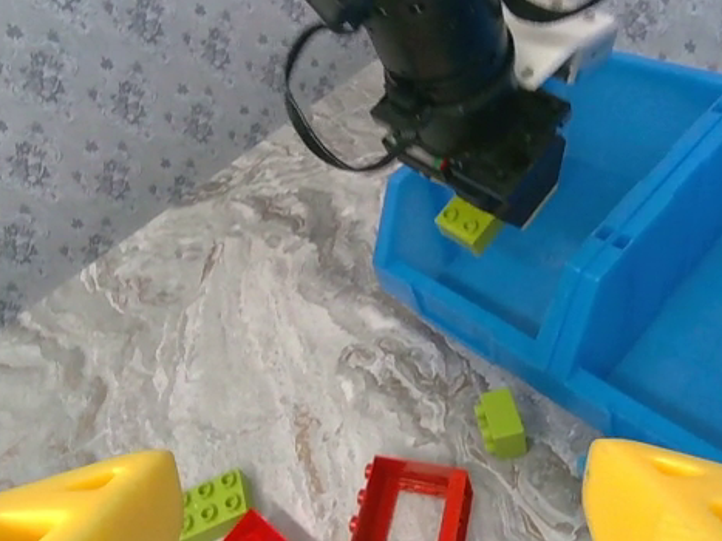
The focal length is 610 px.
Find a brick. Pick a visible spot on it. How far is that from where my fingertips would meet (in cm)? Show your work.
Where the fingertips would meet: at (381, 473), depth ≈ 9.3 cm
Brick: at (467, 223), depth ≈ 36.4 cm
Ahead = object depth - fingertip depth = 36.4 - 9.3 = 27.1 cm
Right of the fingertips ≈ 5.5 cm
Down from the fingertips ≈ -4.8 cm
Distance = sqrt(ahead^2 + right^2 + down^2) = sqrt(27.1^2 + 5.5^2 + (-4.8)^2) = 28.1 cm
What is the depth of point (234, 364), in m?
0.481
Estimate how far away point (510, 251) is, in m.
0.491
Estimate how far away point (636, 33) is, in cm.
64.1
